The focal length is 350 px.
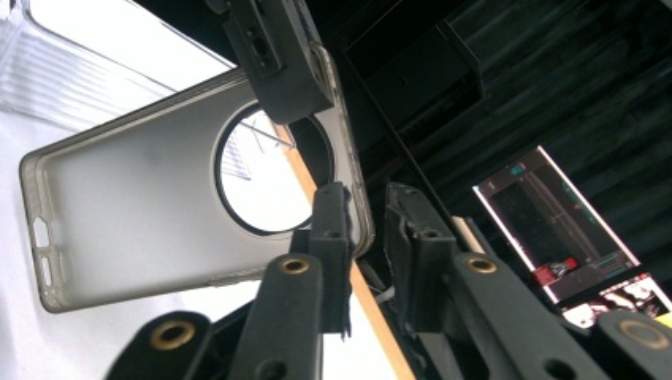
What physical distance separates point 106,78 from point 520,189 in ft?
5.26

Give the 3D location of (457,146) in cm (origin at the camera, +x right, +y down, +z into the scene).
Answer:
(73.1, -26.6, 204.6)

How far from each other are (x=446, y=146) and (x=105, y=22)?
6.358ft

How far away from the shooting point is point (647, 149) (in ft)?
5.72

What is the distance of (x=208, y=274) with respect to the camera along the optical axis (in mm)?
159

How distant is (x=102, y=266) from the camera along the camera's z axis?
17.0 centimetres

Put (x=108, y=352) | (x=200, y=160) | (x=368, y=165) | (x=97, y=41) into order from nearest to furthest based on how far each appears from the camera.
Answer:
(x=200, y=160) → (x=108, y=352) → (x=97, y=41) → (x=368, y=165)

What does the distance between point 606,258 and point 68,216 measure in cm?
172.5

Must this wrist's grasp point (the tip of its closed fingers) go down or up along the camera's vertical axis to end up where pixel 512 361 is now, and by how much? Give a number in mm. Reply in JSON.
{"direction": "down", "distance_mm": 17}

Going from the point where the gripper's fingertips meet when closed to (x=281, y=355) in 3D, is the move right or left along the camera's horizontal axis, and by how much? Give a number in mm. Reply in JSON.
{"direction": "left", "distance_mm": 17}

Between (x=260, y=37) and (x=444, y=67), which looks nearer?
(x=260, y=37)

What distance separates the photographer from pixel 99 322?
0.659 feet

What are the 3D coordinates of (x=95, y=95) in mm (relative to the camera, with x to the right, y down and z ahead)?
(-206, -82, 295)

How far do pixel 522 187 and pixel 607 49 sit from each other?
1.07 m

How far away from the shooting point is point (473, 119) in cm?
204.1

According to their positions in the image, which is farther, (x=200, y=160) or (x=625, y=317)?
(x=200, y=160)

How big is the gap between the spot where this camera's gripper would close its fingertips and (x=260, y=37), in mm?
68

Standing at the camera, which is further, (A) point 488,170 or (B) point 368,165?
(A) point 488,170

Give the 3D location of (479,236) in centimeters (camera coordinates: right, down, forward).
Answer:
(61.7, 19.4, 146.1)

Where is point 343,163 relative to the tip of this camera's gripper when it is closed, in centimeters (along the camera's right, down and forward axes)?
(-0.6, -1.8, 1.3)

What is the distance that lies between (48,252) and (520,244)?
1664 millimetres

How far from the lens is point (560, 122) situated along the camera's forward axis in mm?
1890

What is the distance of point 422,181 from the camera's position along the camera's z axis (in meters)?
1.17

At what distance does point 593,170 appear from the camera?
180.4cm

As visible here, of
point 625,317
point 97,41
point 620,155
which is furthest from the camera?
point 620,155

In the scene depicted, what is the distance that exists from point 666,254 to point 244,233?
7.383ft

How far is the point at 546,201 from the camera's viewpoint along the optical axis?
1.48 meters
